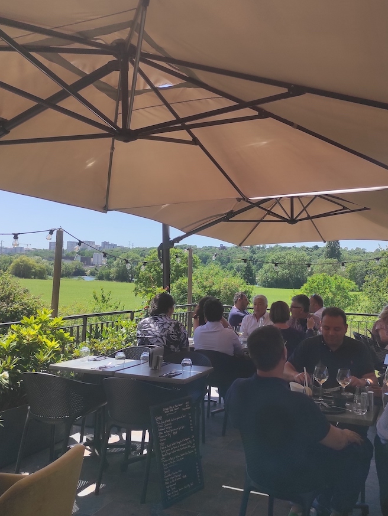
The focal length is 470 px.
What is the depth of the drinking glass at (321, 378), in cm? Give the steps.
Edge pixels: (320, 362), (321, 400)
Actual span ~ 23.5 cm
Span in pixels = sqrt((321 - 320)**2 + (400 - 362)**2) = 38 px
Distance = focal length * actual span / span in pixels = 470 * 23.5 / 38 = 290.7 cm
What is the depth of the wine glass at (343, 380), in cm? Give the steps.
Edge pixels: (343, 368), (344, 392)
Actual span ~ 15.2 cm
Span in pixels = sqrt((344 - 343)**2 + (392 - 368)**2) = 24 px
Distance = focal length * actual span / span in pixels = 470 * 15.2 / 24 = 297.7 cm
